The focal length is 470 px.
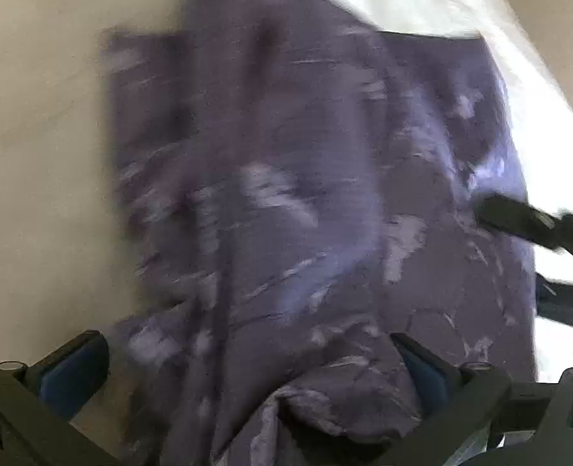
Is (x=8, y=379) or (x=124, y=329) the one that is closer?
(x=8, y=379)

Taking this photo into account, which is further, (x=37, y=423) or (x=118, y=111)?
(x=118, y=111)

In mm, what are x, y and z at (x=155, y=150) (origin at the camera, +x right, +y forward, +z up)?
(-43, 151, 27)

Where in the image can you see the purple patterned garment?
(315, 188)

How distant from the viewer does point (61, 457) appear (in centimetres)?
6.3

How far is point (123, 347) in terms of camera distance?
5.00 inches

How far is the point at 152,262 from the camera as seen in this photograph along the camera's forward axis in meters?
0.138

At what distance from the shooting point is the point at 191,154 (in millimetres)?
147

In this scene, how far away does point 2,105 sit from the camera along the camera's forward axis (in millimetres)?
123

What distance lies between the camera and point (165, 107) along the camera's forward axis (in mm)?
157

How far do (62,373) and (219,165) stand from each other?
0.077 meters

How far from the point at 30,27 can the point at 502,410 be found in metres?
0.176

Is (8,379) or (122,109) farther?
(122,109)

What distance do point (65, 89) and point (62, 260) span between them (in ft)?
0.192

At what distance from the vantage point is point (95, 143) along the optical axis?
0.474 ft

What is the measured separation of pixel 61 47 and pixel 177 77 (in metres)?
0.044

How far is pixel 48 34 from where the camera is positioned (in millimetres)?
140

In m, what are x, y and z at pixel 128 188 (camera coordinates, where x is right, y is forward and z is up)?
(-0.050, 0.146, 0.014)
